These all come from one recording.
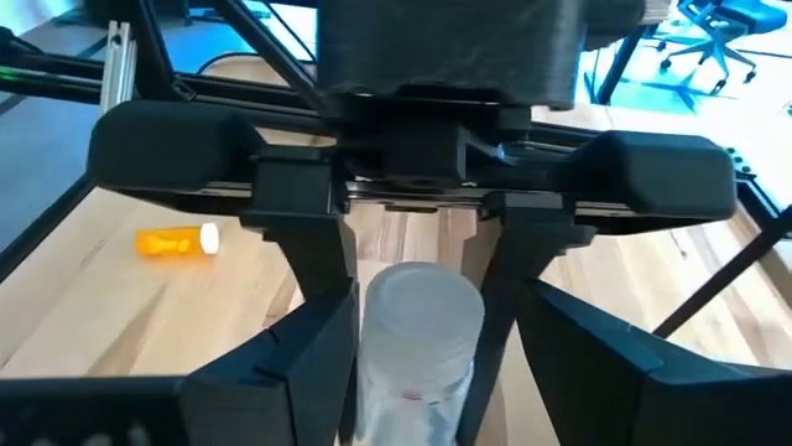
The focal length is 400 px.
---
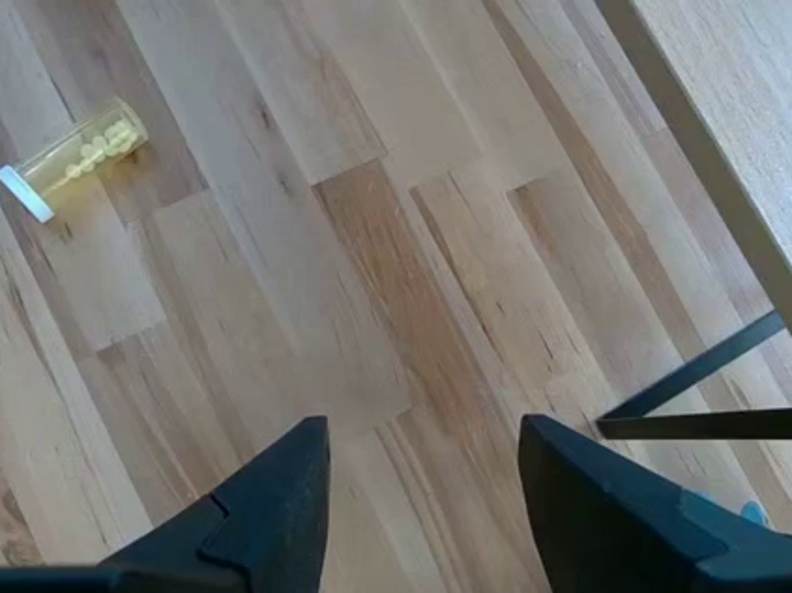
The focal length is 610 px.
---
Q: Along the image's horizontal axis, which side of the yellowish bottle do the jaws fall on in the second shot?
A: right
